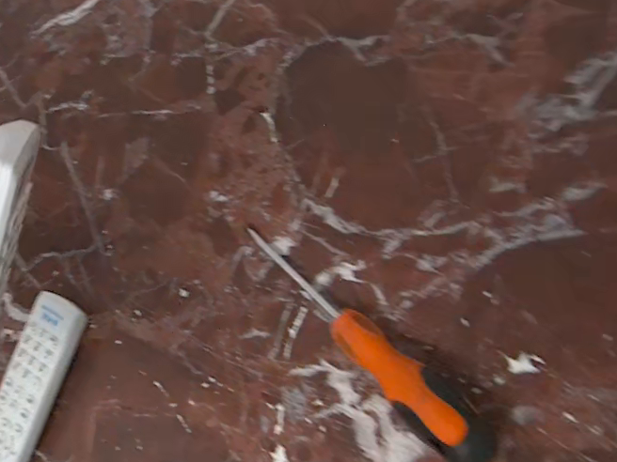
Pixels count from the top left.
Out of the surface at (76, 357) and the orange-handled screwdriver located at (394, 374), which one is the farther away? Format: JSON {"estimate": "surface at (76, 357)"}
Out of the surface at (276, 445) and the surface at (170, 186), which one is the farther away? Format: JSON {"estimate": "surface at (170, 186)"}
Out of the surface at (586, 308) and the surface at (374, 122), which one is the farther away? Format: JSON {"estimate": "surface at (374, 122)"}
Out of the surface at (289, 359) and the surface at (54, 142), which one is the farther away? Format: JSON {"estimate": "surface at (54, 142)"}
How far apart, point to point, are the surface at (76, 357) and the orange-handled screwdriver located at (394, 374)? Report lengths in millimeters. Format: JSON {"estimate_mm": 255}
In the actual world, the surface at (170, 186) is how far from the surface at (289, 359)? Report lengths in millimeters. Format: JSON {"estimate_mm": 167}
